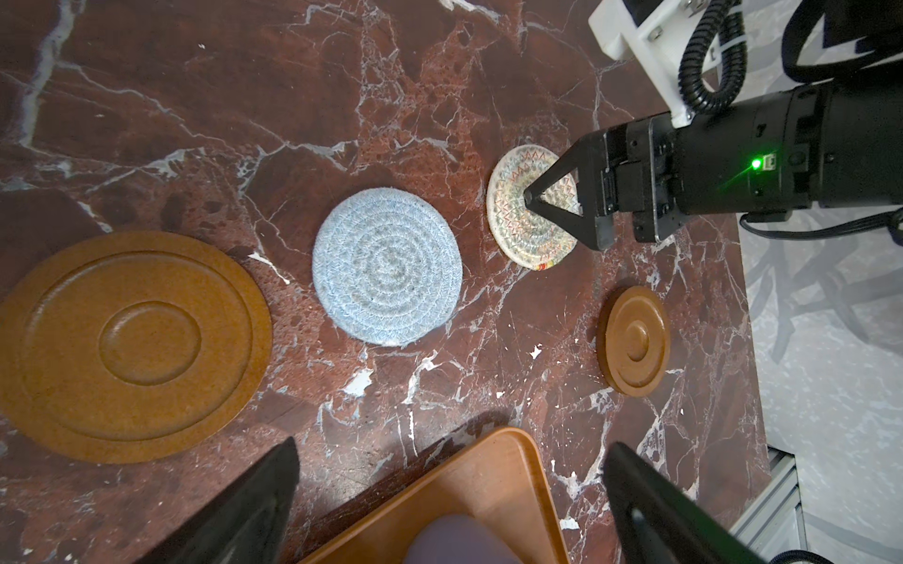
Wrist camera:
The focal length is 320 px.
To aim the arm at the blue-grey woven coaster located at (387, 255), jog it 4.2 centimeters left and 0.3 centimeters up.
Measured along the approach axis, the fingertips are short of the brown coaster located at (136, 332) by 7.6 centimeters.
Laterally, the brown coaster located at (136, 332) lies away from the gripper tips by 16.0 centimeters left.
